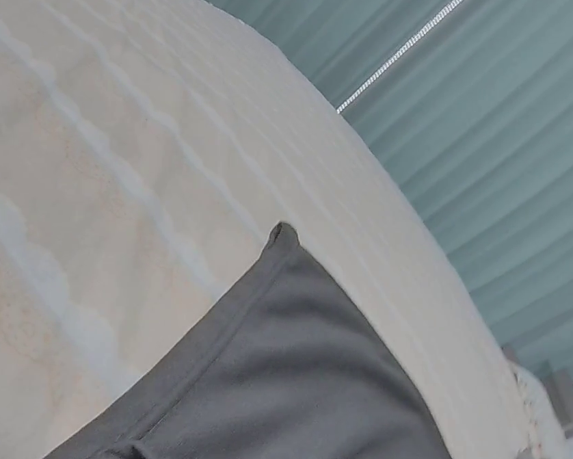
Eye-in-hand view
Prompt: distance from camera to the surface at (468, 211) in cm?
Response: About 160.1cm.

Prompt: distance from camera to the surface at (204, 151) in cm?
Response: About 26.7cm.

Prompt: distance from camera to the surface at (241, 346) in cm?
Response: About 15.8cm.

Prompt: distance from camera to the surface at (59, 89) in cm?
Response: About 18.0cm.

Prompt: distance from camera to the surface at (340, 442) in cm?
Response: About 17.5cm.

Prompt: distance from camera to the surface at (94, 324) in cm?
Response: About 11.2cm.

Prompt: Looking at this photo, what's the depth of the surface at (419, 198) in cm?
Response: 164.6cm.

